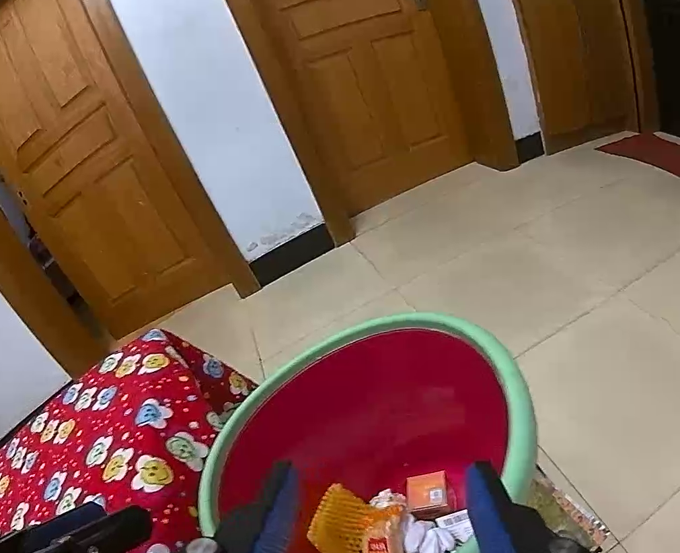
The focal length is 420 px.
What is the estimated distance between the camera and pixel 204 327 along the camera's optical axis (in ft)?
5.40

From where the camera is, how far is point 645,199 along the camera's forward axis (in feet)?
4.18

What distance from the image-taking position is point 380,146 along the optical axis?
185.6 centimetres

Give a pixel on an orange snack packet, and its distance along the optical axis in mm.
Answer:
(382, 547), 339 mm

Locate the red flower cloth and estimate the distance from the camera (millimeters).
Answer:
(123, 443), 307 millimeters

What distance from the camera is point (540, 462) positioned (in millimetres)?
669

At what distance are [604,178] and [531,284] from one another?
0.83 m

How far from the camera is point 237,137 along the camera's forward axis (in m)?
1.45

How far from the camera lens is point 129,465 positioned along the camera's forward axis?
10.98 inches

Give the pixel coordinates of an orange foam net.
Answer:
(336, 519)

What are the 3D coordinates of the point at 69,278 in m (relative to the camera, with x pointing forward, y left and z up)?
(1.748, 1.346, 0.065)

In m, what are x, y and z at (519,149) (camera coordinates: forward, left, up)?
(1.817, -0.840, 0.652)

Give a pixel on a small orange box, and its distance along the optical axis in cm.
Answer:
(428, 492), 38.9 cm

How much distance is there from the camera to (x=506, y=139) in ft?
5.76

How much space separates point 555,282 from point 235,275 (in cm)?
119.2

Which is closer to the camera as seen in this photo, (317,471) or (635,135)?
(317,471)

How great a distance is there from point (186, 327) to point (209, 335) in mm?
212

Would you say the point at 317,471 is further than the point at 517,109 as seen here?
No

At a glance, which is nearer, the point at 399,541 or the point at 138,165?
the point at 399,541

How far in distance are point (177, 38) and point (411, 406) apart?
145.8 centimetres

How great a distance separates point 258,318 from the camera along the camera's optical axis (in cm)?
151.8
